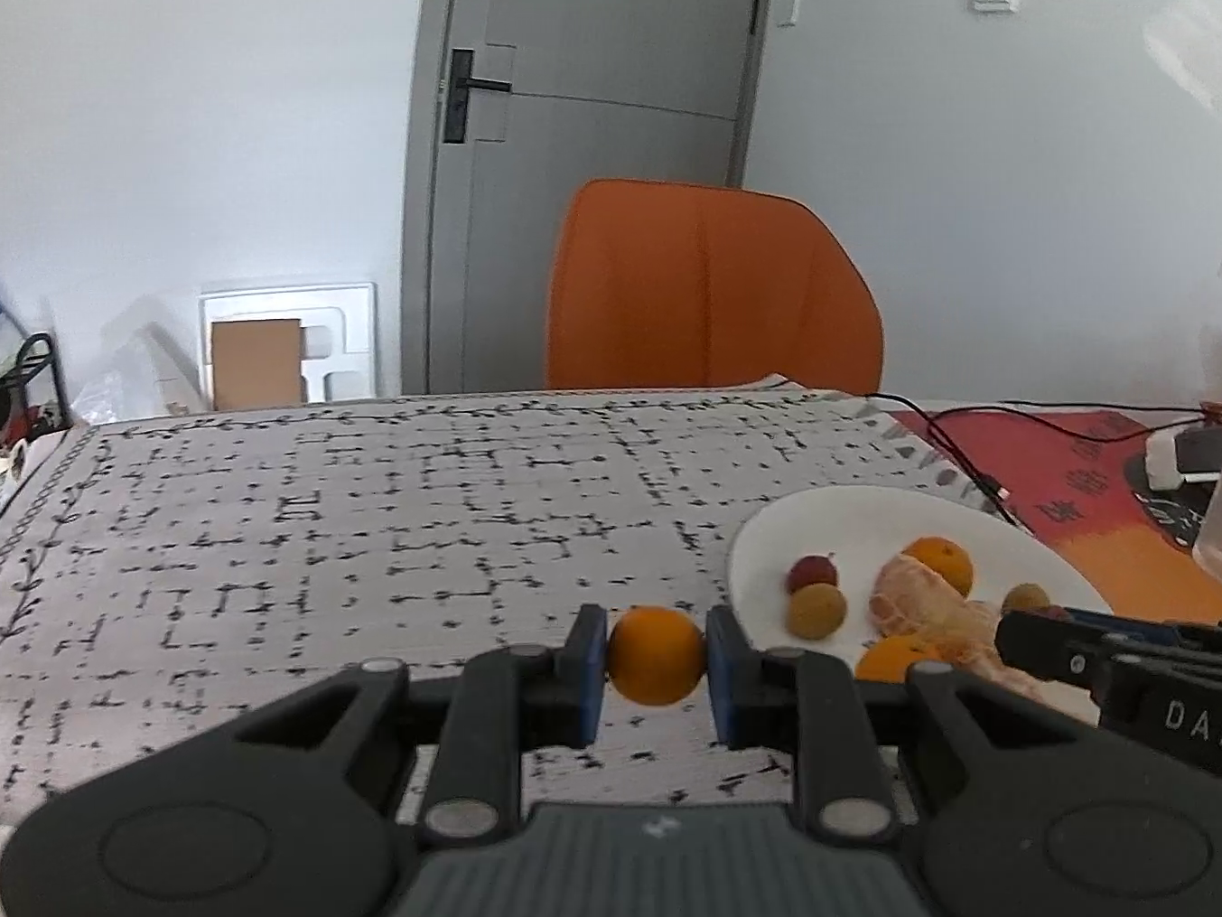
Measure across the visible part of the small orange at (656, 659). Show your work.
Real size ≈ 2.0 cm
Endpoints: (656, 606), (656, 706)
Apparent size = 706 - 606 = 100 px
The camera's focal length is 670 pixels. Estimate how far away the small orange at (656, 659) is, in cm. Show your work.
Distance = focal length · real size / apparent size = 670 · 2.0 / 100 = 13.4 cm
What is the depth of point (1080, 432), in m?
0.658
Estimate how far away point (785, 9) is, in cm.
144.3
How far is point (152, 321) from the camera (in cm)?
133.2
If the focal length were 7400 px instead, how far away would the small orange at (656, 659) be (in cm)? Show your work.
Distance = focal length · real size / apparent size = 7400 · 2.0 / 100 = 148.0 cm
